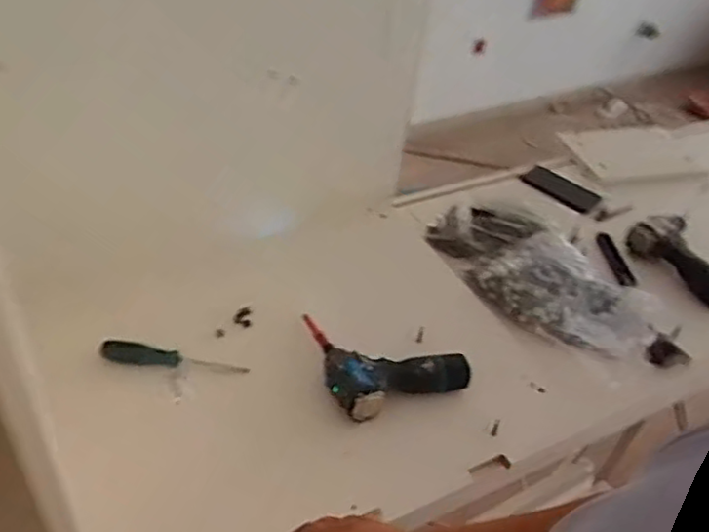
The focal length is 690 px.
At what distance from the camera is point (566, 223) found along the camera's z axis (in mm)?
1515

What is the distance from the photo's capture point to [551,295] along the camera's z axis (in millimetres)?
1262

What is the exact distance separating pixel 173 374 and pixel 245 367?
0.348 feet

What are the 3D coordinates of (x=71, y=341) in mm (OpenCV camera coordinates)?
(-398, 106, 957)

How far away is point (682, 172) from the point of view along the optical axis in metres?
1.92

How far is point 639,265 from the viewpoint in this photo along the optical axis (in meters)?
1.45

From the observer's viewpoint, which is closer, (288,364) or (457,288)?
(288,364)

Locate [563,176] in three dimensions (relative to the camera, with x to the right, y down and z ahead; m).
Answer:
(0.527, -0.227, 1.753)

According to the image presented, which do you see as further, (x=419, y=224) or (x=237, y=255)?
(x=419, y=224)

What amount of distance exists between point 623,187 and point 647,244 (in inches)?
14.22

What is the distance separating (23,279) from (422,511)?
2.059 feet

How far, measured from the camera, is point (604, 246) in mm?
1472

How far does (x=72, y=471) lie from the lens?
882 millimetres

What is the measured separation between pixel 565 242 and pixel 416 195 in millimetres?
331

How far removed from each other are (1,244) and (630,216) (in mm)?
1416

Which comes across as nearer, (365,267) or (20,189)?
(20,189)

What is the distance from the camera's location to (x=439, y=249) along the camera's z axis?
4.477ft

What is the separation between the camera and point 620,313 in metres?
1.28

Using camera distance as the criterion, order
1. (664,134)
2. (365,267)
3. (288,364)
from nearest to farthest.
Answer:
1. (288,364)
2. (365,267)
3. (664,134)

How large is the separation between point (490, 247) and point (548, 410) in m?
0.38

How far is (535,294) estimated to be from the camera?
4.125 ft

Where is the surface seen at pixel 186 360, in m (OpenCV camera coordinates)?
(-0.250, 0.141, 1.018)

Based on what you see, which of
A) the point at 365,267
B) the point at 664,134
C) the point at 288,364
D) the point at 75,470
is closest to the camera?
the point at 75,470
